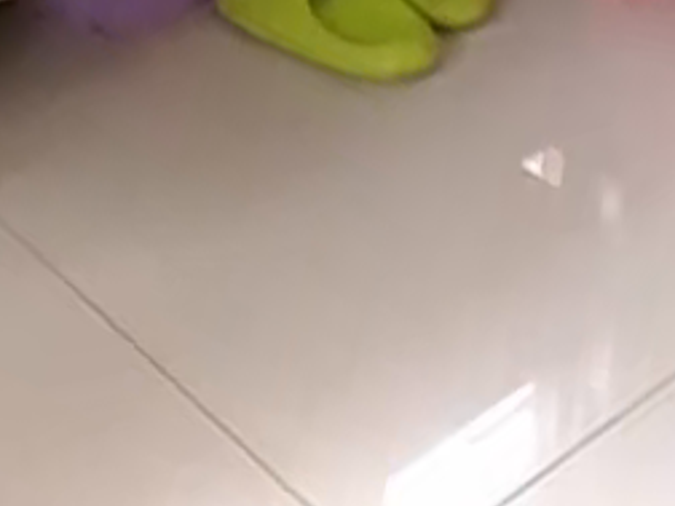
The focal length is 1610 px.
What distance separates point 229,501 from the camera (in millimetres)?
978

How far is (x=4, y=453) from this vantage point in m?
0.999

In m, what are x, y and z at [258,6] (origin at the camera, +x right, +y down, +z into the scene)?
(-0.063, -0.196, 1.281)

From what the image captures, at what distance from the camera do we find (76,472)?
992 millimetres

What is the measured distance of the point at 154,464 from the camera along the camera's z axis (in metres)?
0.986

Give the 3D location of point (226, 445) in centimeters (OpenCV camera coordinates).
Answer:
(-7.0, 12.2, 101.9)

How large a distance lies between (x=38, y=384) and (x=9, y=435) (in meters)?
0.038

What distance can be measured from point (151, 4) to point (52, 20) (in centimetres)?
11.2

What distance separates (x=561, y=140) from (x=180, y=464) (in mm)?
827

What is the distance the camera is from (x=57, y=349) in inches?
41.44

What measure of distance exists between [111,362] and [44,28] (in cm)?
35.7

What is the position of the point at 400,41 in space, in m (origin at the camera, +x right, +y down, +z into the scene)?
(0.047, -0.159, 1.206)

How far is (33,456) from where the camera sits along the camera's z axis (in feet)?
3.267

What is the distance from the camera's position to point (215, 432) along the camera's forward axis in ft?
3.369

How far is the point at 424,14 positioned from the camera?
4.148 ft

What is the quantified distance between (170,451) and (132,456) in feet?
0.076

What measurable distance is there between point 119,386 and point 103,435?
0.039 metres

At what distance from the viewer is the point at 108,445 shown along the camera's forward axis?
992mm
